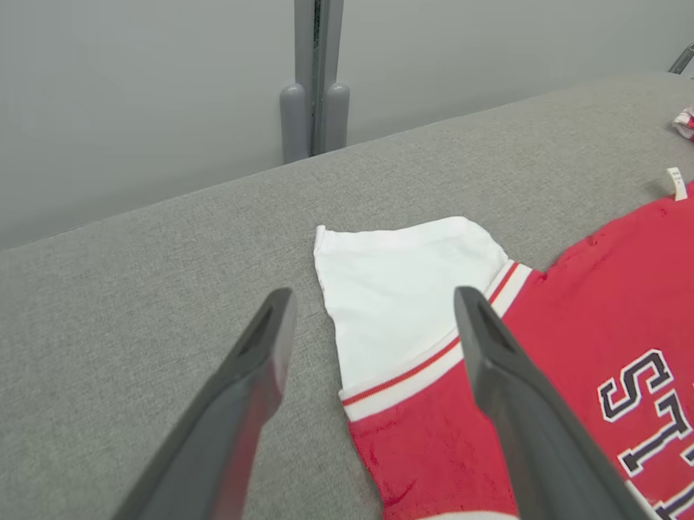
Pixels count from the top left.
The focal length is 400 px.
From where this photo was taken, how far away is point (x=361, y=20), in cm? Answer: 54.9 cm
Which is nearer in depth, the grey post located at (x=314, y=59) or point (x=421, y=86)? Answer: the grey post located at (x=314, y=59)
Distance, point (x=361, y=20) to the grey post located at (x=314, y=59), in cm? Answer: 8.3 cm
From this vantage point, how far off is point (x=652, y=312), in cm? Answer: 26.3 cm
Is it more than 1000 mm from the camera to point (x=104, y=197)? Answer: nope
